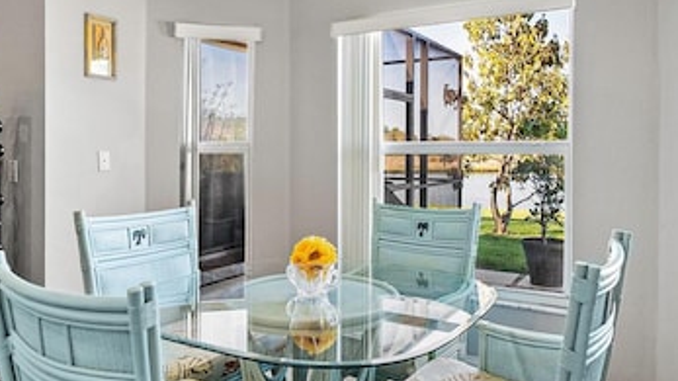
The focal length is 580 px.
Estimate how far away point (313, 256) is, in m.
2.045
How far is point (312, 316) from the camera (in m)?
2.023
